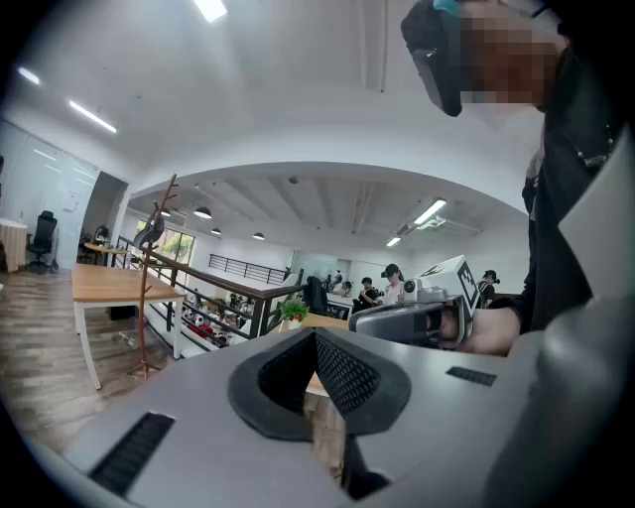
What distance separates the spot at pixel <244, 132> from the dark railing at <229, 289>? 181 cm
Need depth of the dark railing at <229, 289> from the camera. 124 cm
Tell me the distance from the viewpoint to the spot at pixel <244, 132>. 142 cm
